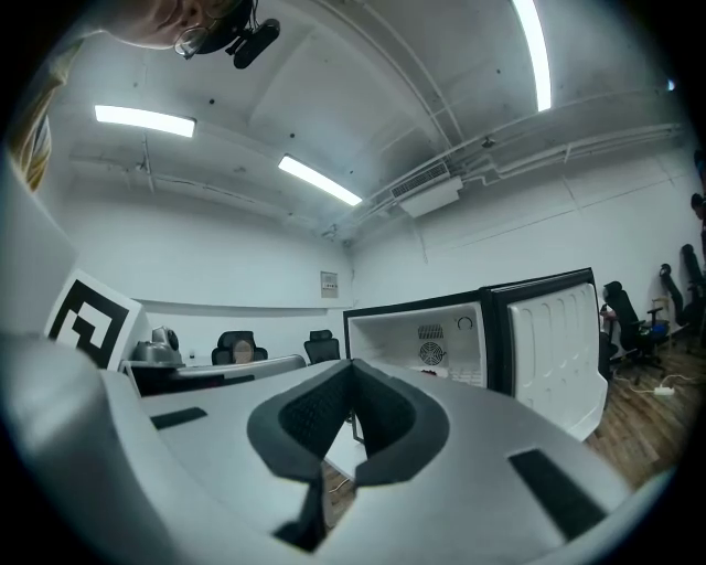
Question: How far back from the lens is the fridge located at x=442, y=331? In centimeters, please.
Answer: 49 centimeters.

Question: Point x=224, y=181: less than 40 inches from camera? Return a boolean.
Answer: False

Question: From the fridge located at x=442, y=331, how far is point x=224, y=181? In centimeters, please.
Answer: 290 centimeters.

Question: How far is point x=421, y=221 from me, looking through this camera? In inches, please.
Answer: 107 inches.

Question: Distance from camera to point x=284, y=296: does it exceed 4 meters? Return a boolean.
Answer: False

